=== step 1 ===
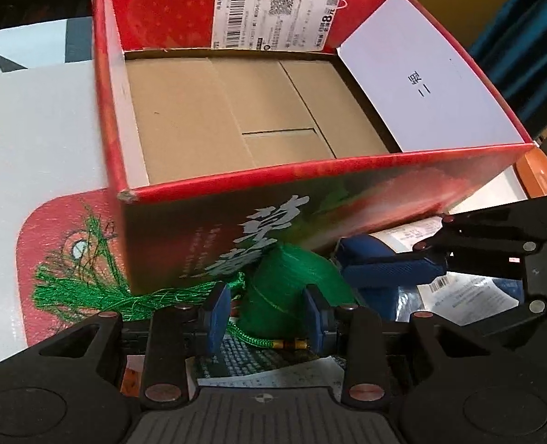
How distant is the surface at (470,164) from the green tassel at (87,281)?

24.8 cm

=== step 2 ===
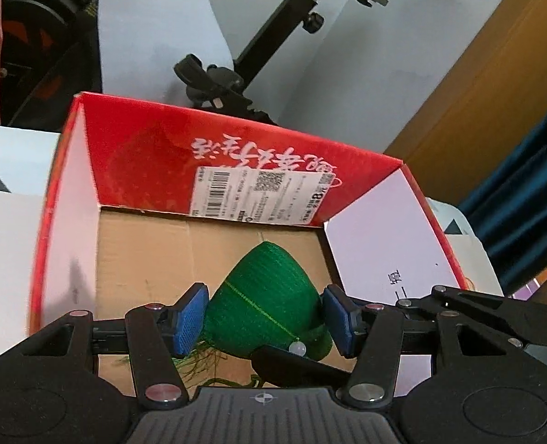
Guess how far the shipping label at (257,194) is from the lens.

31.4 cm

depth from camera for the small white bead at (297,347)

13.9 cm

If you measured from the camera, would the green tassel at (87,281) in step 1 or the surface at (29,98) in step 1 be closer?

the green tassel at (87,281) in step 1

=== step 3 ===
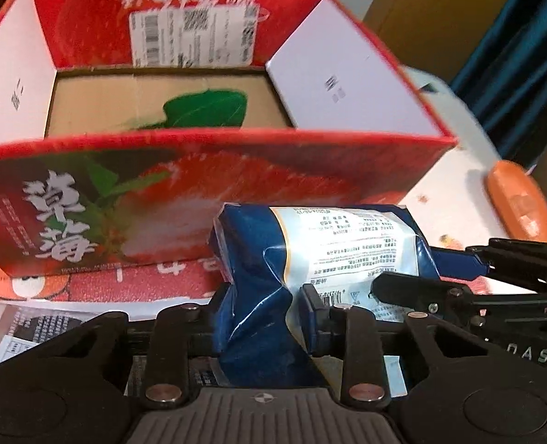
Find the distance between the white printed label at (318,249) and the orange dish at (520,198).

42.1 cm

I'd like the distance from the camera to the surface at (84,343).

7.3 cm

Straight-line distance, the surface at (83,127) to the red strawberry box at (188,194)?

17.3 cm

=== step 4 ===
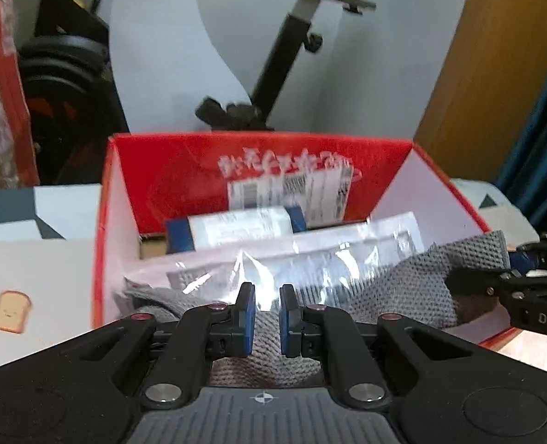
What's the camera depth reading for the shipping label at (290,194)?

34.1 cm

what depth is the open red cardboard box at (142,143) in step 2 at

23.8 cm

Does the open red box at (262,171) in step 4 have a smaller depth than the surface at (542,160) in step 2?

yes

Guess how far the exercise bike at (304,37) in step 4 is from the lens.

74.2 cm

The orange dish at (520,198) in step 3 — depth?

40.9 cm

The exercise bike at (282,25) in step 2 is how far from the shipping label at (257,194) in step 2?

57.6 cm

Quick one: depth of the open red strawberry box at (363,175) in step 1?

13.6 cm

